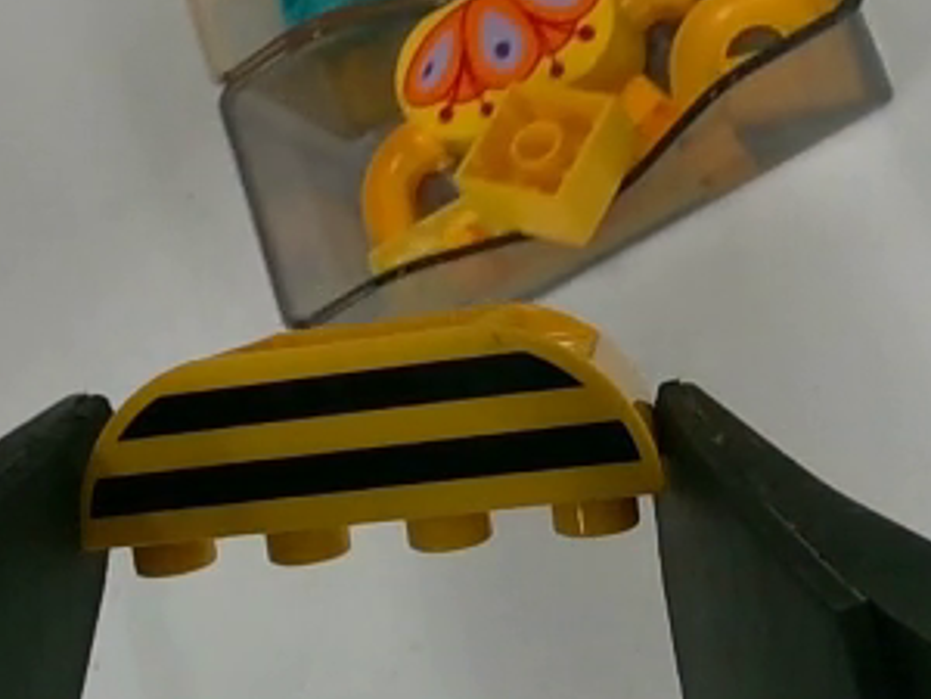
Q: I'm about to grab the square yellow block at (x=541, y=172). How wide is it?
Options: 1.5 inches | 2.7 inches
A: 1.5 inches
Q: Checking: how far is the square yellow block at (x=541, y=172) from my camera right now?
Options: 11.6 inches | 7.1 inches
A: 11.6 inches
